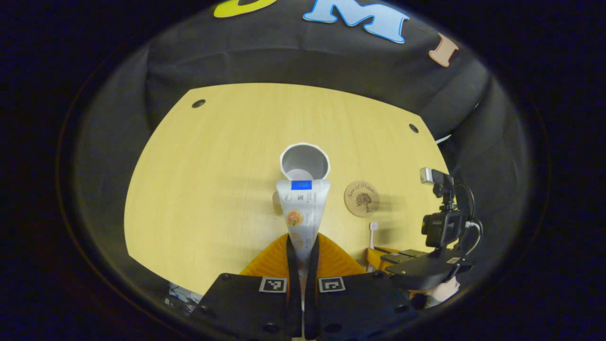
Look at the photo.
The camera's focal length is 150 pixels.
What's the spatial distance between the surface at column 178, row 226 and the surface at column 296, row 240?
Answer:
The vector from the surface at column 178, row 226 to the surface at column 296, row 240 has a length of 12.9 in.
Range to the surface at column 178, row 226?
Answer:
The depth of the surface at column 178, row 226 is 9.8 in.
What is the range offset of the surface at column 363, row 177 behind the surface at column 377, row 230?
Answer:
The camera's distance to the surface at column 363, row 177 is greater than its distance to the surface at column 377, row 230 by 2.5 in.
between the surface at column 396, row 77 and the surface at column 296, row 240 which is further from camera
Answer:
Between the surface at column 396, row 77 and the surface at column 296, row 240, the more distant from the lens is the surface at column 396, row 77.
